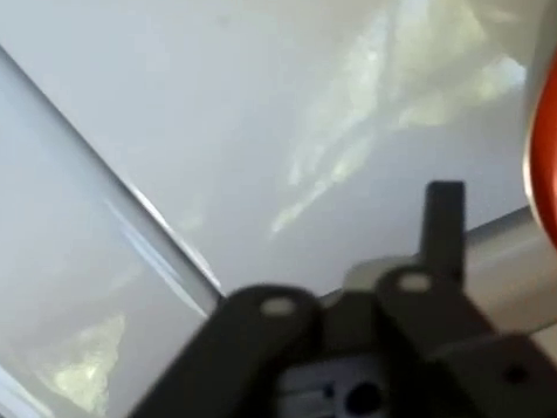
does the point at (x=493, y=408) sit closer to the lens than the point at (x=108, y=67) does
Write 1 for yes and 0 for no.

1

From this vantage point, how far off is the point at (x=14, y=279)?

28 centimetres

Looking at this photo, what's the depth of the point at (x=365, y=20)?

22 centimetres

Could you estimate how far the point at (x=203, y=170) is from the camera?

26 centimetres

What's the distance to the point at (x=219, y=5) from the camera position?

22 centimetres

